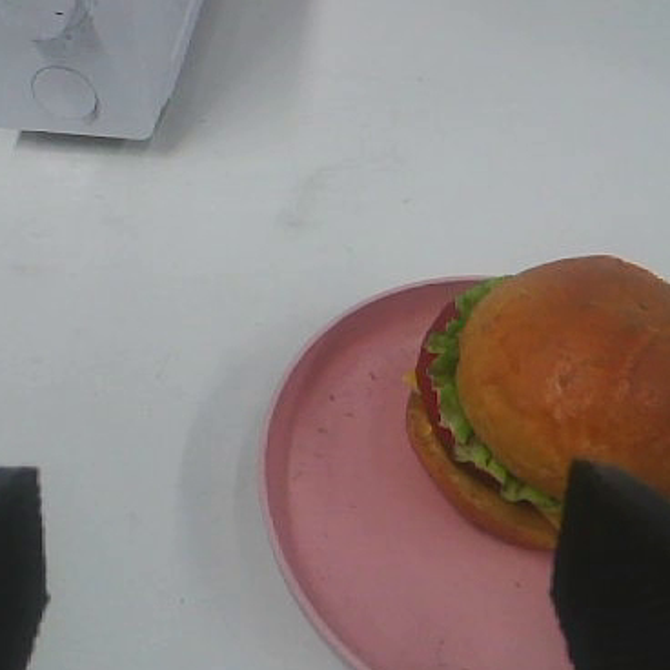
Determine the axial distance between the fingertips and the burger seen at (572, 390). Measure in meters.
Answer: 0.180 m
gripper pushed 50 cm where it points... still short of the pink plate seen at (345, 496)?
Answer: no
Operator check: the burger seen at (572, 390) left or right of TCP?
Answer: right
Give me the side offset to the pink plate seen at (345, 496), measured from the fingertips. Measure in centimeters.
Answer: right by 2.5 cm
